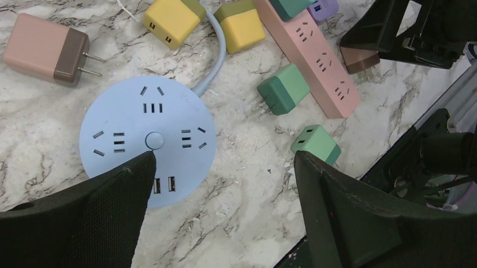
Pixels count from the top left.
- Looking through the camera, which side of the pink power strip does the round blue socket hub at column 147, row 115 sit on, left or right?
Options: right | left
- left
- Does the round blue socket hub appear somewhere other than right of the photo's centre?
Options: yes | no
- yes
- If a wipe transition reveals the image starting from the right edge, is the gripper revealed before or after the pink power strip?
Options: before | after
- after
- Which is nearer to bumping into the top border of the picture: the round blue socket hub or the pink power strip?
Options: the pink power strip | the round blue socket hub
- the pink power strip
